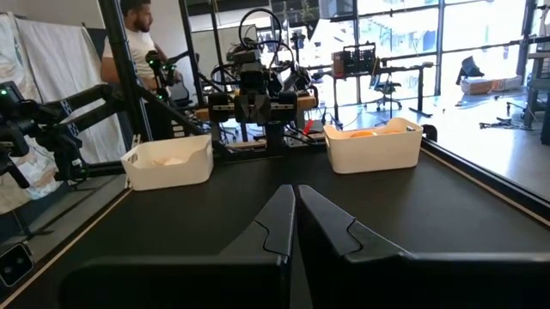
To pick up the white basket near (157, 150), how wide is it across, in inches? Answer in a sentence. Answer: The white basket near (157, 150) measures 7.9 in across.
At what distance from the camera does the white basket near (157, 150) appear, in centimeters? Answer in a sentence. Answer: From where the picture was taken, the white basket near (157, 150) is about 73.3 cm away.
